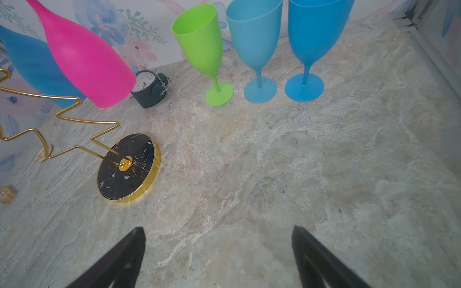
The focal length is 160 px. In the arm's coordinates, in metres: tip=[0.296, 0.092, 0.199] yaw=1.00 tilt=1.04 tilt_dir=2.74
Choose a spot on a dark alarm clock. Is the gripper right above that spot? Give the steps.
Dark alarm clock: pixel (152, 83)
Going straight down, the gripper lands at: (250, 244)
Error right in the picture ≈ -0.211 m
Error up in the picture ≈ 0.343 m
Picture right, in the arm's axes = (cos(yaw), sin(yaw)) = (cos(1.00), sin(1.00)) = (0.540, 0.841)
Picture up, in the arm's axes = (-sin(yaw), cos(yaw)) = (-0.841, 0.540)
Move = error right · picture right + error up · picture up = -0.211 · (0.540, 0.841) + 0.343 · (-0.841, 0.540) = (-0.402, 0.008) m
Goal = tip + move = (0.296, 0.092) + (-0.402, 0.008) = (-0.106, 0.100) m
Distance to move = √((-0.402)² + 0.008²) = 0.402 m
Lined up (within 0.02 m)? 0.402 ≥ 0.02, so no
